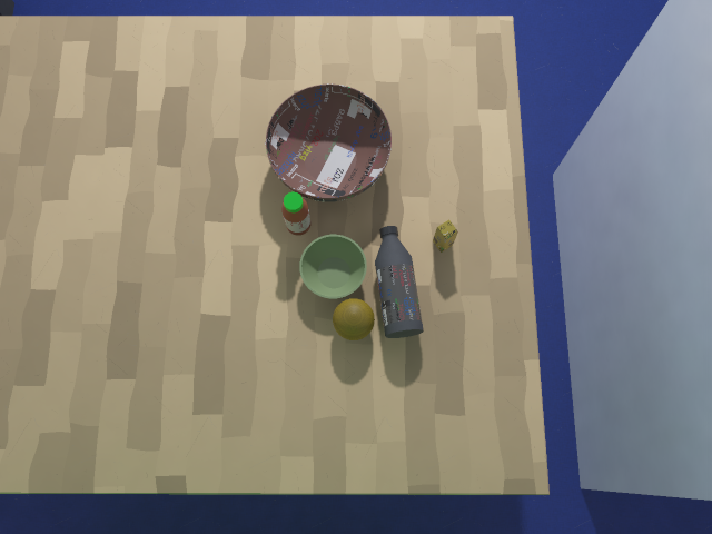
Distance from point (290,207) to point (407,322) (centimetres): 25.4
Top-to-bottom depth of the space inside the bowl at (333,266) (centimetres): 3.9
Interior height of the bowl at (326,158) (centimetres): 7.3
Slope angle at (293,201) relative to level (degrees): 1
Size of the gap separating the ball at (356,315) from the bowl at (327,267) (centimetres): 0.6
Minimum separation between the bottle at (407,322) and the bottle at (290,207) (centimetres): 11.8
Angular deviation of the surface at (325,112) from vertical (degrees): 50
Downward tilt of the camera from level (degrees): 73
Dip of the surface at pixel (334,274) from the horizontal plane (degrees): 0
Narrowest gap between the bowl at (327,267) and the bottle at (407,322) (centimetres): 1.5
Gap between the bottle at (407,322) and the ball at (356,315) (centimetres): 1.3
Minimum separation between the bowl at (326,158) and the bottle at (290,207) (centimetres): 0.6
